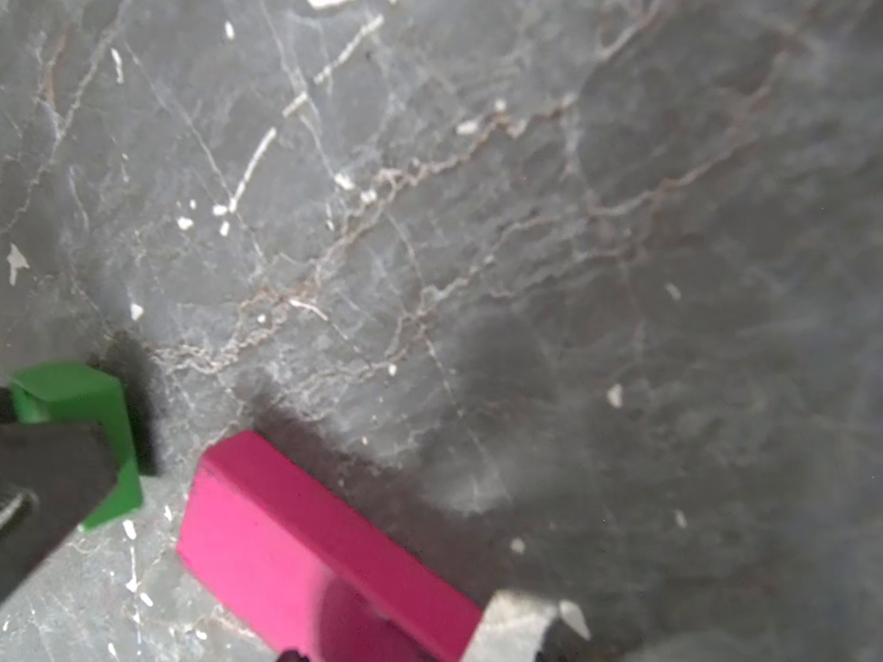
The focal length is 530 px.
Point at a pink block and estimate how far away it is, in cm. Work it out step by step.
Location: (295, 563)
Opposite edges: (271, 646), (368, 522)
Apparent size = sqrt((368 - 271)^2 + (646 - 522)^2) = 157 px
True size: about 2.9 cm
Distance from the camera = focal length * true size / apparent size = 530 * 2.9 / 157 = 9.8 cm
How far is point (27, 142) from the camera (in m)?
0.12
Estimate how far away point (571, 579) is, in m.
0.09
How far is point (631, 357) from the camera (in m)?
0.08
